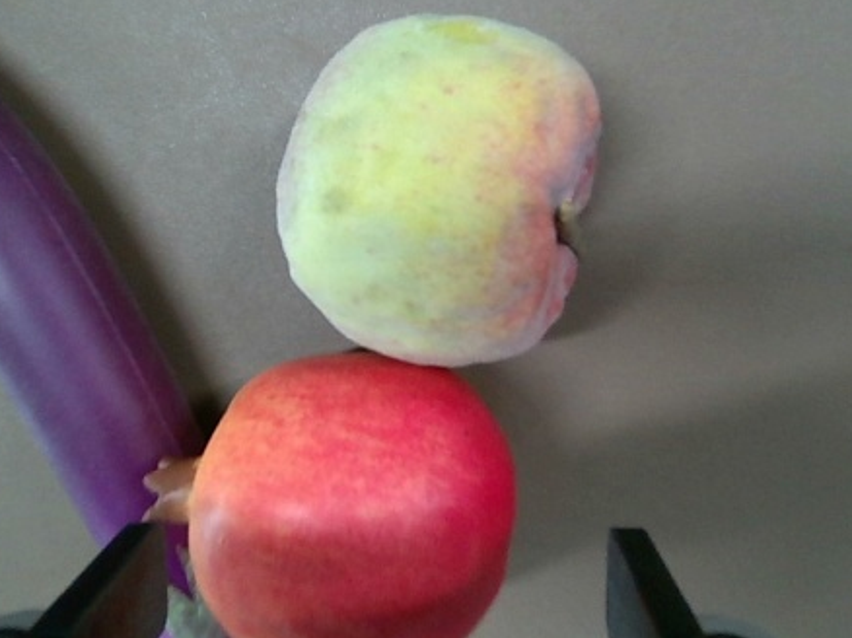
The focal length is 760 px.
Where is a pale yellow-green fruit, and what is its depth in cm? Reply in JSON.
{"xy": [434, 179], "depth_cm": 13.3}
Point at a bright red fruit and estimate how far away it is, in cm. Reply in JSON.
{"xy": [353, 500], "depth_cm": 15.0}
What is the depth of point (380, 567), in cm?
14.9
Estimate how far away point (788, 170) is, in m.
0.198
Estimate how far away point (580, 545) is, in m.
0.217
